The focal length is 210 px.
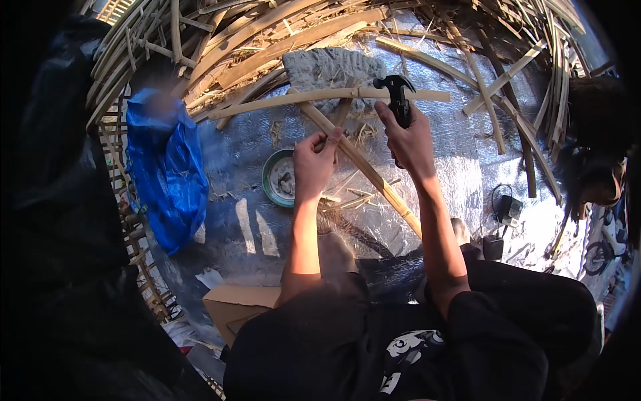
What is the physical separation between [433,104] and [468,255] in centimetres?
37.3

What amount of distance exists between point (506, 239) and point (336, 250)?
20.75 inches

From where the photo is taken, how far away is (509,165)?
1.279 feet

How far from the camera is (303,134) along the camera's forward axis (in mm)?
466

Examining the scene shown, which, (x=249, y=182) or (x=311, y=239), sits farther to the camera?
(x=249, y=182)

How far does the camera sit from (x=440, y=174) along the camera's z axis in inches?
16.74

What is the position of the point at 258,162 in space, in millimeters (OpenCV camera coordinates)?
(-176, -86, 491)

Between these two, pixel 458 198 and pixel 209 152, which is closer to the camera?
pixel 458 198

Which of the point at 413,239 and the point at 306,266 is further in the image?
the point at 413,239

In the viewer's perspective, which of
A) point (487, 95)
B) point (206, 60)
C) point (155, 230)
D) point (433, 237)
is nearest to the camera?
point (433, 237)

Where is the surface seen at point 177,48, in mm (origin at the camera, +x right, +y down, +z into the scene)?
(-419, -415, 336)

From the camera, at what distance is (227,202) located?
1.723 feet

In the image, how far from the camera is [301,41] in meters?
0.42

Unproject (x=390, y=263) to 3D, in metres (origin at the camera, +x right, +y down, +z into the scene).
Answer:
(0.160, 0.169, 0.487)

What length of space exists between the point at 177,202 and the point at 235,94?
0.34 meters

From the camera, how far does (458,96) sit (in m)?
0.39

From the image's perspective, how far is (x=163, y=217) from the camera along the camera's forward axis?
1.694 feet

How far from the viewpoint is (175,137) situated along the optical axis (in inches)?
16.96

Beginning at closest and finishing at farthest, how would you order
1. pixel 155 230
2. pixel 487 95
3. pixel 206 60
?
pixel 487 95, pixel 206 60, pixel 155 230

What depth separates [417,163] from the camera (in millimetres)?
277

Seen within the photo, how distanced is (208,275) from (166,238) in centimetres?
20.9

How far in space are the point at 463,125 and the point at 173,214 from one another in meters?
0.85

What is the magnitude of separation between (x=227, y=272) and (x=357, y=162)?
0.52 meters
